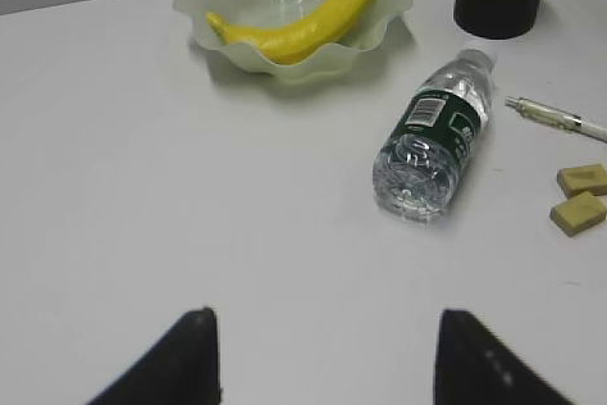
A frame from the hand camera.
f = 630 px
Prompt: The bottle — how wide is it in reality? Reply in plain English.
Response: I'd put it at 5.5cm.

Prompt: The bottle — depth? Reply in plain English.
Response: Maybe 41.9cm.

